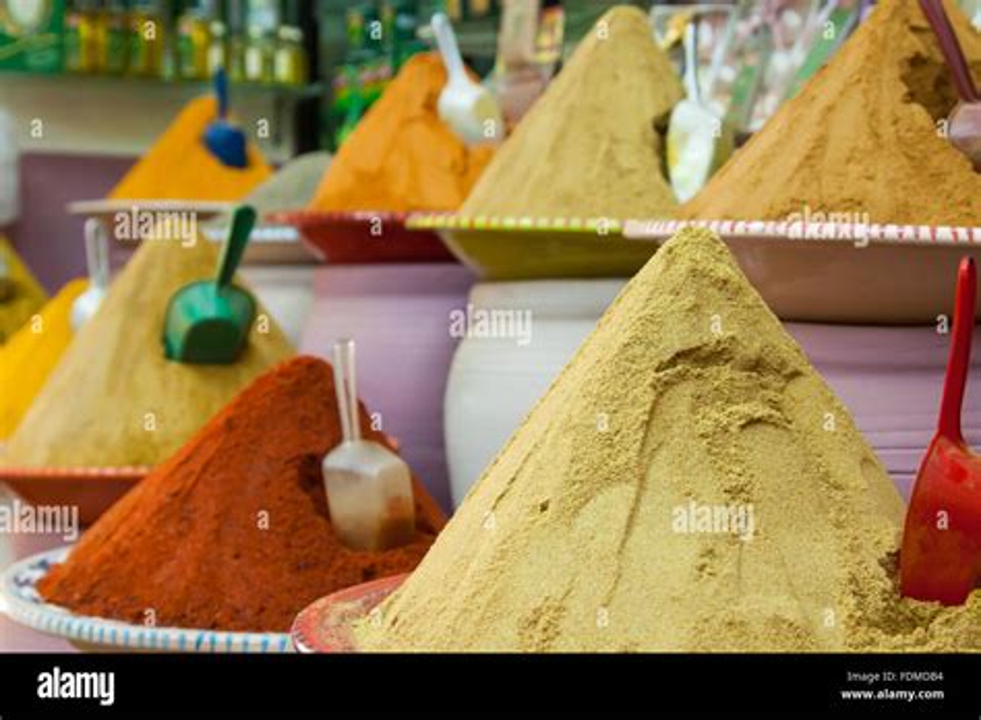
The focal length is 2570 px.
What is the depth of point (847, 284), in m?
2.25
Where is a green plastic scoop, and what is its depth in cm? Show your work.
Pixel: (214, 307)
Edges: (193, 363), (251, 207)
Span in the image = √((251 − 193)² + (363 − 207)²) = 166 px
Physical span ≈ 18.9 cm
Depth = focal length × physical span / span in the image = 2570 × 18.9 / 166 = 292.6 cm
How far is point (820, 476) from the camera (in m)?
1.93
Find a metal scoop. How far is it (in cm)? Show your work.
Pixel: (365, 474)
Edges: (336, 342), (381, 549)
Span in the image = √((381 − 336)² + (549 − 342)²) = 212 px
Physical span ≈ 20.1 cm
Depth = focal length × physical span / span in the image = 2570 × 20.1 / 212 = 243.7 cm
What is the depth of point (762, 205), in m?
2.29
